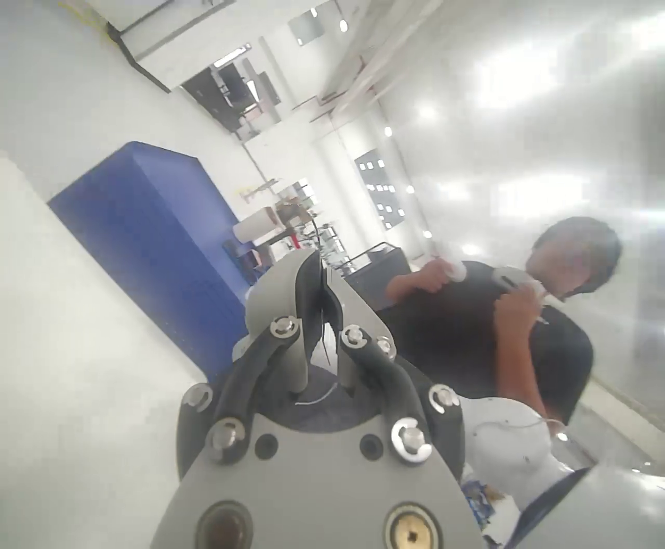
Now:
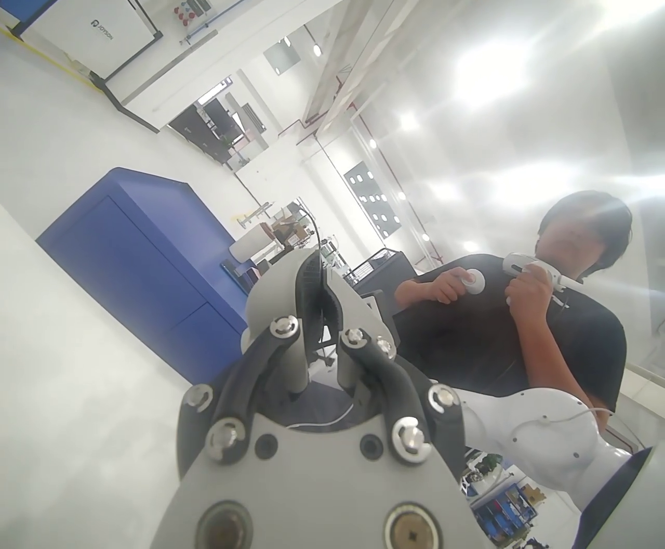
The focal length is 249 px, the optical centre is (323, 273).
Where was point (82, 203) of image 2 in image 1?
[96, 173]
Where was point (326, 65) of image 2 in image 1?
[351, 42]
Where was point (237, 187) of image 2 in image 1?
[244, 159]
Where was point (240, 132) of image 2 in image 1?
[253, 101]
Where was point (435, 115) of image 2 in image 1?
[455, 111]
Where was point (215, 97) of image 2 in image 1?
[231, 62]
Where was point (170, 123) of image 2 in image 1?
[183, 85]
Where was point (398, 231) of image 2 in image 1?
[401, 224]
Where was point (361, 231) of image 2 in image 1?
[364, 219]
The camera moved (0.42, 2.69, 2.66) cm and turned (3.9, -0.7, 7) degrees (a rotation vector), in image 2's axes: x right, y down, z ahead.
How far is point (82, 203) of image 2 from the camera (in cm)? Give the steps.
Same point in image 1: (96, 173)
Lens distortion: too large to triangulate
Estimated depth ≈ 44.9 cm
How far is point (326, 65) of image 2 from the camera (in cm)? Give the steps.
Same point in image 1: (351, 42)
Lens distortion: too large to triangulate
Estimated depth ≈ 540.1 cm
